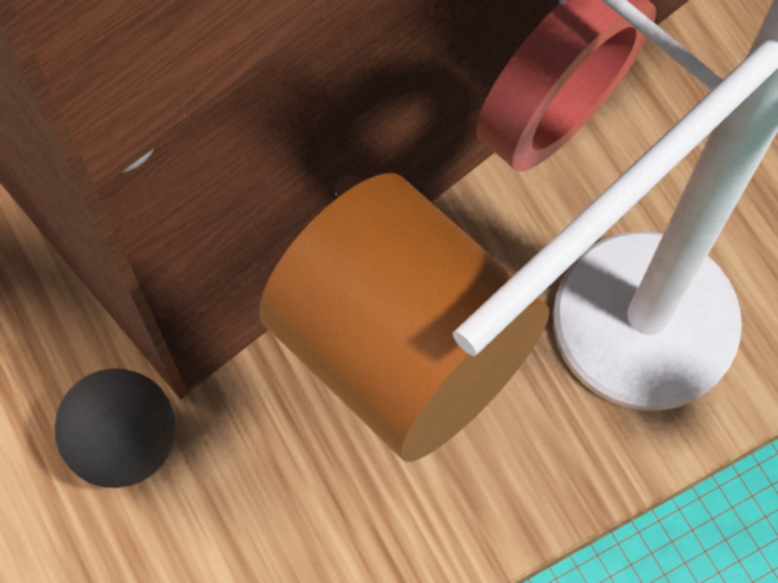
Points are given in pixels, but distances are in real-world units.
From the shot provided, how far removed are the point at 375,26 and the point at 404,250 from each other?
16.73 inches

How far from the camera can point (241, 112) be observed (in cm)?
88.8

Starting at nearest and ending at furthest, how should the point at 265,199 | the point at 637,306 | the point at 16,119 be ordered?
the point at 16,119 → the point at 637,306 → the point at 265,199

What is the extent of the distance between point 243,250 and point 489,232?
0.495 feet

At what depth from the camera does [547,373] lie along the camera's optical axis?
833 mm

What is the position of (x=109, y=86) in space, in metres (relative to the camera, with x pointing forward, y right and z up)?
(0.575, -0.114, 0.084)

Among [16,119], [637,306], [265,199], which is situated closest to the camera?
[16,119]

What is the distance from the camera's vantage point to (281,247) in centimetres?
85.5

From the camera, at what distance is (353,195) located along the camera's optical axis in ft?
1.727

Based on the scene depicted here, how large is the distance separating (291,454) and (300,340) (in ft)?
0.970

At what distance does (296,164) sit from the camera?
87.5 centimetres

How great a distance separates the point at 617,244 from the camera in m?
0.848

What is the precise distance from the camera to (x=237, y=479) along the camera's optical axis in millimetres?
810

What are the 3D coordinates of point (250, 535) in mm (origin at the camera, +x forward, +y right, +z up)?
(799, -79, -139)

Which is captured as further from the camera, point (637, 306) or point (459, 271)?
point (637, 306)

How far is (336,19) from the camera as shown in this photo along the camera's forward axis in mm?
912

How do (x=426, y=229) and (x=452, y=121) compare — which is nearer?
(x=426, y=229)

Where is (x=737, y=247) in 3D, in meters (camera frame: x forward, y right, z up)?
(0.863, 0.214, 0.027)

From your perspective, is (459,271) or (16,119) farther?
(16,119)

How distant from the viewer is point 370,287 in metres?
0.511

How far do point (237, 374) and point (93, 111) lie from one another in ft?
0.953

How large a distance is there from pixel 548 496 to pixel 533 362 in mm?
80

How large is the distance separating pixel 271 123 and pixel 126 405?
220mm
